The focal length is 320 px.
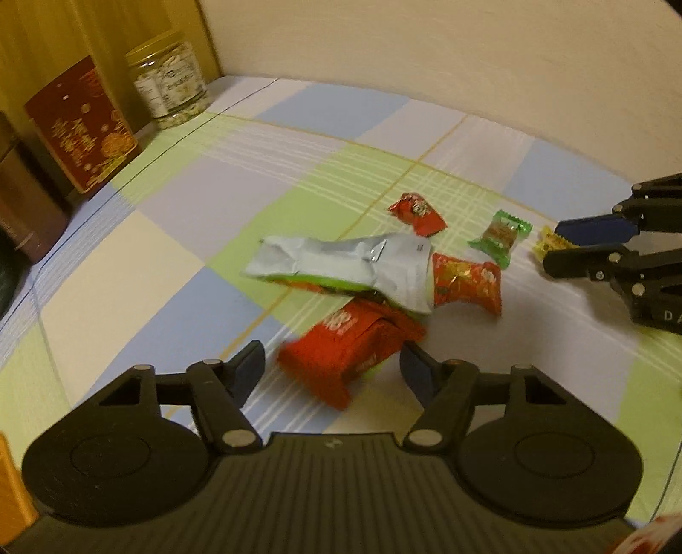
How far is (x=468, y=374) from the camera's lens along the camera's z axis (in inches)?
3.48

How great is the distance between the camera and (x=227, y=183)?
0.282m

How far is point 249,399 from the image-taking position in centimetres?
16.3

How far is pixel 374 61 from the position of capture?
325 millimetres

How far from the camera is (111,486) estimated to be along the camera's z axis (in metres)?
0.037

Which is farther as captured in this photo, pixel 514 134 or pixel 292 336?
pixel 514 134

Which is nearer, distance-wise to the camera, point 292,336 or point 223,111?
point 292,336

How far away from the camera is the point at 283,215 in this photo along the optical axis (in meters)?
0.243

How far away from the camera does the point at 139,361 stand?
0.614 ft

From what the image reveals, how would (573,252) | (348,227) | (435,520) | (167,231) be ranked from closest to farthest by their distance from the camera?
(435,520), (573,252), (348,227), (167,231)

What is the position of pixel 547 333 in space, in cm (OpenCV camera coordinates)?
(12.7, 3.8, 15.3)

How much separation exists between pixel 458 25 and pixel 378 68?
0.123 meters

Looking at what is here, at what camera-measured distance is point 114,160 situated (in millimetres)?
337

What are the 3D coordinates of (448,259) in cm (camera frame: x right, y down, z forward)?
(6.9, -0.6, 17.8)

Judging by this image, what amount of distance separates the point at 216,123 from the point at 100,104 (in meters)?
0.167

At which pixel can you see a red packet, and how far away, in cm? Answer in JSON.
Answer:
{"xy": [467, 284], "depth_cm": 16.6}

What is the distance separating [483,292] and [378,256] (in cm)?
6.3

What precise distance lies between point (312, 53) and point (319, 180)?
247mm
